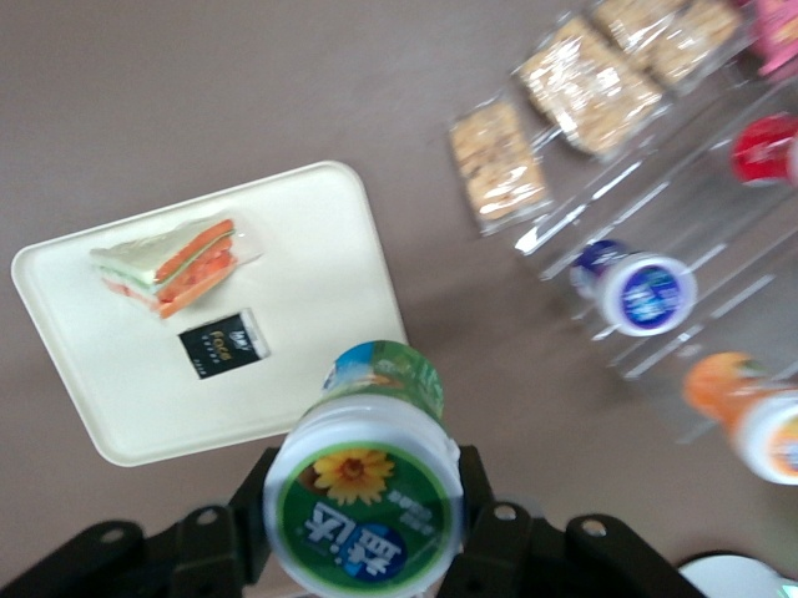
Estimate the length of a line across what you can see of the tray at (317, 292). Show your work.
Real size ≈ 27.1 cm
Edges: (179, 203), (248, 440)
Size in pixels = √((248 − 179)² + (440 − 203)²) = 247 px
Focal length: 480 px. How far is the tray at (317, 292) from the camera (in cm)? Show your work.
Depth = focal length × real size / size in pixels = 480 × 27.1 / 247 = 52.7 cm
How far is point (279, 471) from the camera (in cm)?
12.5
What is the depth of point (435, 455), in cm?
12.6
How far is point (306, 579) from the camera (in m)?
0.130
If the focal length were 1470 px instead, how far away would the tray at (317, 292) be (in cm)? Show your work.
Depth = focal length × real size / size in pixels = 1470 × 27.1 / 247 = 161.3 cm
